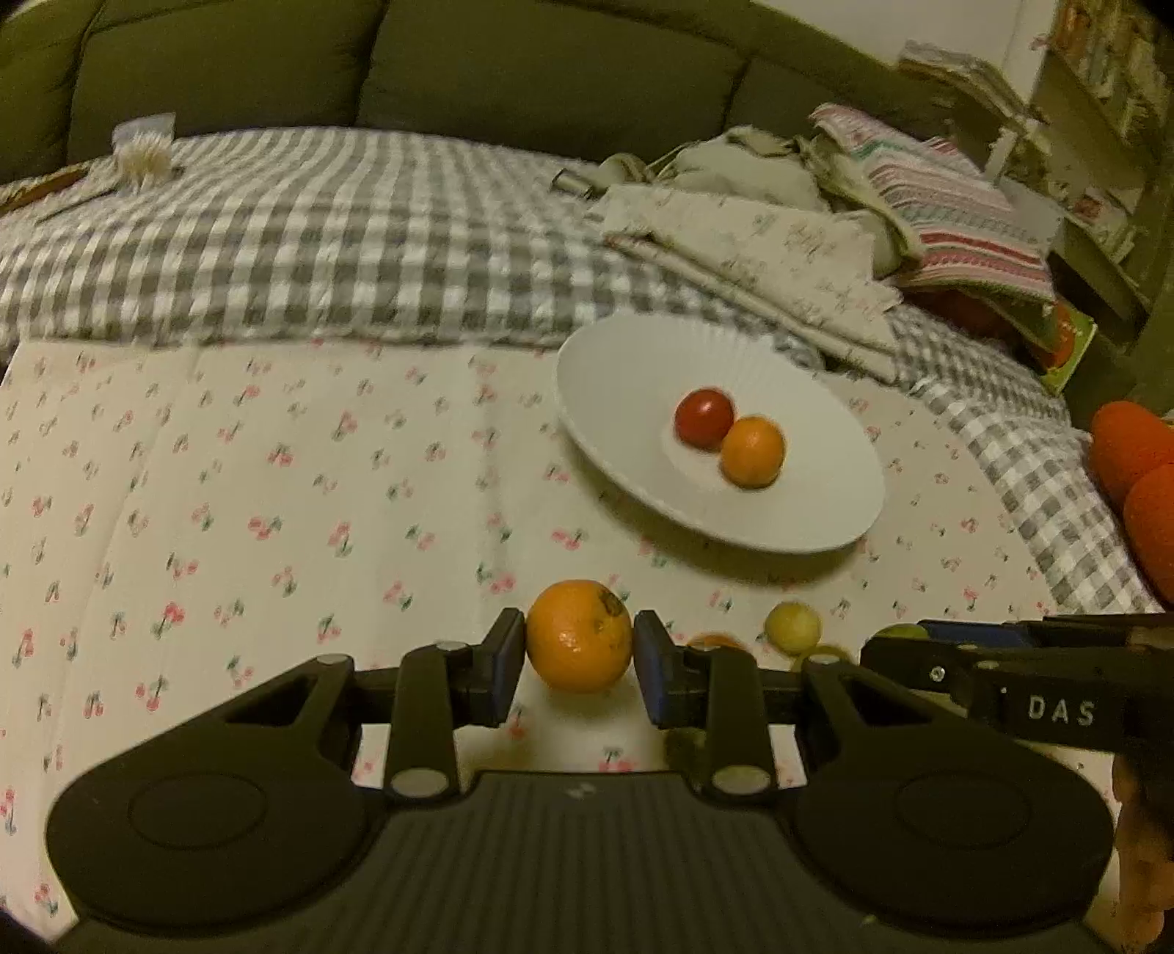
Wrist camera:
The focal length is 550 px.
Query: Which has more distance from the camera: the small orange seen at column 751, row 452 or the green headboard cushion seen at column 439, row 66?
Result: Farther: the green headboard cushion
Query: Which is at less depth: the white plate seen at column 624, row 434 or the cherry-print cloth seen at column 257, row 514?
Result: The cherry-print cloth is closer.
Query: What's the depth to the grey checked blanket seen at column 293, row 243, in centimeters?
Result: The camera is 31.7 centimeters from the grey checked blanket seen at column 293, row 243.
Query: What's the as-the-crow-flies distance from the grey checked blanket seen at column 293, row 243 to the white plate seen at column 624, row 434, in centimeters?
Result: Straight line: 26.8 centimeters.
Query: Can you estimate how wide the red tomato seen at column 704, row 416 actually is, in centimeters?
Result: Best guess: 3.4 centimeters.
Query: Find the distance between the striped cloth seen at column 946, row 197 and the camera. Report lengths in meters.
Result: Roughly 0.518 meters from the viewpoint.
